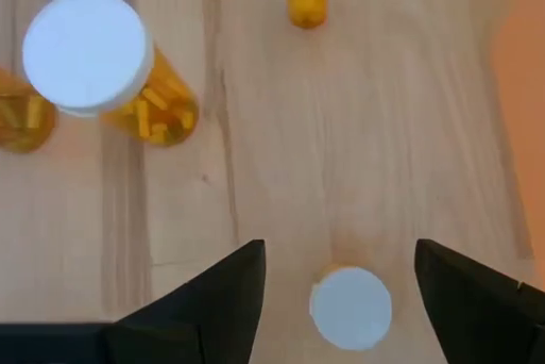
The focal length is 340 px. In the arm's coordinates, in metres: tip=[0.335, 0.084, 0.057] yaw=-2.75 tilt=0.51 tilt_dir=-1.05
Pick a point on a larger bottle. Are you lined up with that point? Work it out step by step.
Larger bottle: at (95, 79)
Where the gripper would land: (337, 248)
Gap right in the picture ≈ -0.086 m
Gap up in the picture ≈ 0.061 m
Picture right, in the arm's axes = (cos(yaw), sin(yaw)) = (cos(-2.75), sin(-2.75)) = (-0.924, -0.382)
Picture up, in the arm's axes = (-sin(yaw), cos(yaw)) = (0.382, -0.924)
Move = gap right · picture right + gap up · picture up = -0.086 · (-0.924, -0.382) + 0.061 · (0.382, -0.924) = (0.103, -0.024) m
Goal = tip + move = (0.335, 0.084) + (0.103, -0.024) = (0.438, 0.060) m
Length of the move = √(0.103² + (-0.024)²) = 0.106 m
Lined up (within 0.02 m)? 0.106 ≥ 0.02, so no
